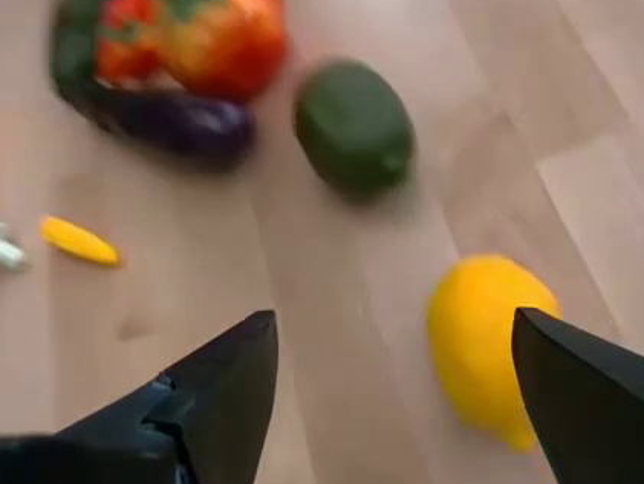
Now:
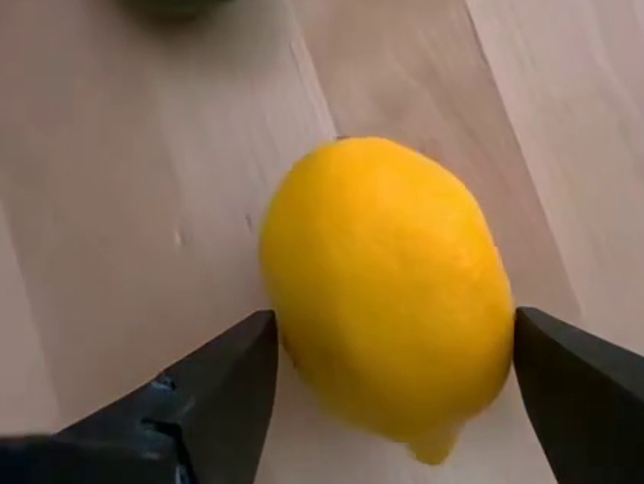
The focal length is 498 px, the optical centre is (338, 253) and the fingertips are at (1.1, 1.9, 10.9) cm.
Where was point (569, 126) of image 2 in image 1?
[615, 242]
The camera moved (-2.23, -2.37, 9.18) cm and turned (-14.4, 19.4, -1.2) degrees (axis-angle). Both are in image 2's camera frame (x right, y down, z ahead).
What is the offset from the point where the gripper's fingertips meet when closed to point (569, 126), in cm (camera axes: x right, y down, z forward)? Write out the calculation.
In image 1: (615, 242)
Lens distortion: small
Corrected for the turn = (615, 242) rotated by (14.4, -19.4, 1.2) degrees = (429, 125)
Shift in x = 429 - 569 = -140 px
Pixels from centre = 429 - 338 = 91 px
Depth = (focal length * move right - pixels from centre * move ahead) / shift = (498 * (-2.23) - 91 * 9.18) / (-140) = (-1110.54 - 835.38) / (-140) = -1945.92 / (-140) = 13.9 cm
Right of the camera = (x - centre x) * depth / focal length = (569 - 338) * 13.9 / 498 = 6.4 cm
Down from the camera = (y - centre y) * depth / focal length = (126 - 253) * 13.9 / 498 = -3.5 cm
Offset = (right, down, depth) - fingertips = (6.4, -3.5, 13.9) - (1.1, 1.9, 10.9) = (5.3, -5.4, 3.0) cm
Is that point where the fingertips would close? no
